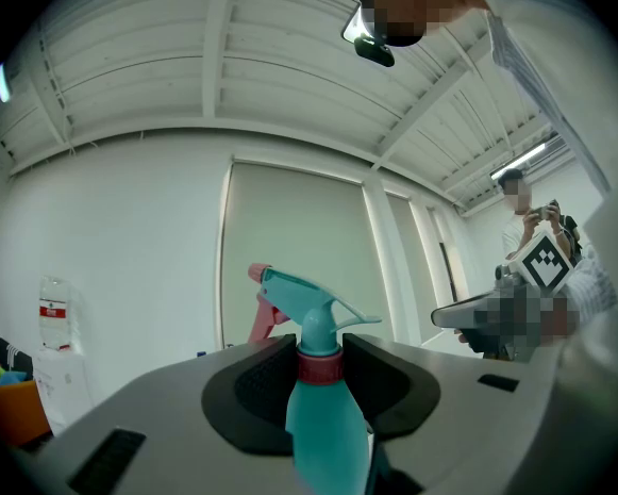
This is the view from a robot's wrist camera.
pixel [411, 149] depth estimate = 177.9 cm
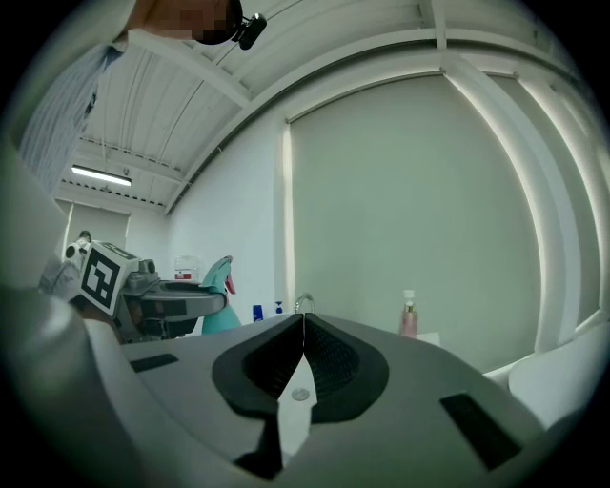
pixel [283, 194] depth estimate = 99.5 cm
